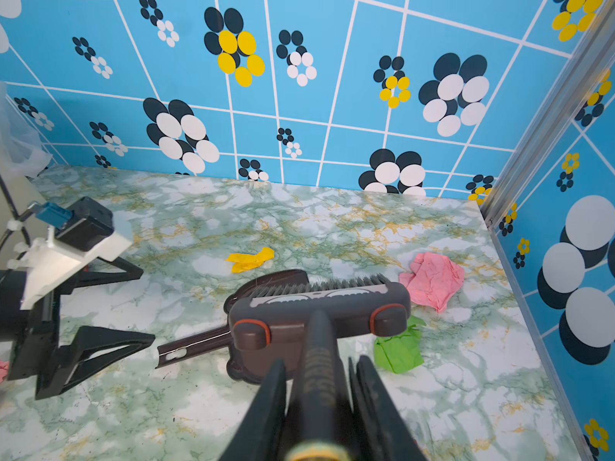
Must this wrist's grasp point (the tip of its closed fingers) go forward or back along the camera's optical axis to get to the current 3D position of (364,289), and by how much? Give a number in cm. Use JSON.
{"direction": "forward", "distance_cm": 9.3}

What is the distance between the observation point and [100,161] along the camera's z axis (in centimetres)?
68.9

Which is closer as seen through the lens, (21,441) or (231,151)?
(21,441)

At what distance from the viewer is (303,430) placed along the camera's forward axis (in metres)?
0.067

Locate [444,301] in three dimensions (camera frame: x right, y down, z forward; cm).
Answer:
(22.7, 10.9, 42.3)

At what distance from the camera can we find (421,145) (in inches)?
20.67

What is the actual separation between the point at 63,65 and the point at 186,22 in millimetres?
292

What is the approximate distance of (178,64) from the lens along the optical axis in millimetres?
494

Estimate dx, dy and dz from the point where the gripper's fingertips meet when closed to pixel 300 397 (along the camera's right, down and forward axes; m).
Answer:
(-0.005, -0.001, -0.017)

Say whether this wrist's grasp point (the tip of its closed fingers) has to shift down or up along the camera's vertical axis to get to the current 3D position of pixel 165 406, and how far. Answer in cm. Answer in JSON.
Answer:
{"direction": "down", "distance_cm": 17.3}

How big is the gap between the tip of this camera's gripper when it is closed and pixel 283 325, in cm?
8.5

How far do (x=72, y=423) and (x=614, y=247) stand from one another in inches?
29.84

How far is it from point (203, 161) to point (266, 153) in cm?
16.6

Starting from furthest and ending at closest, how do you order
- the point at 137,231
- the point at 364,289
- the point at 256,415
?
the point at 137,231
the point at 364,289
the point at 256,415

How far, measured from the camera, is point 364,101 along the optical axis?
1.592 ft

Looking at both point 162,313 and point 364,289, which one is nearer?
point 364,289

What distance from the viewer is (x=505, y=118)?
0.462 meters

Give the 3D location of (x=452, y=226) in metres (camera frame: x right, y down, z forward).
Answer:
(0.316, -0.008, 0.547)

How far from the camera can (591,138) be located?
0.379 m

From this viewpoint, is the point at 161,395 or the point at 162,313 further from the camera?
the point at 162,313

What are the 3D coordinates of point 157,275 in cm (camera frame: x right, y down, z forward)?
(-27.6, 7.7, 49.1)

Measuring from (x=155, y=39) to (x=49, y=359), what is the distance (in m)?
0.491

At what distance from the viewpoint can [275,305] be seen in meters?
0.189

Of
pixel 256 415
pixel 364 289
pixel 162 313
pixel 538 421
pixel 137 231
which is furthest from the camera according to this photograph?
pixel 137 231

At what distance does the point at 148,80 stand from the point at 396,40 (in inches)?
18.89

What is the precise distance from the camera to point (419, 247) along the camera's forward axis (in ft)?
1.693

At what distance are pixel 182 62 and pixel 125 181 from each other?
0.336 meters
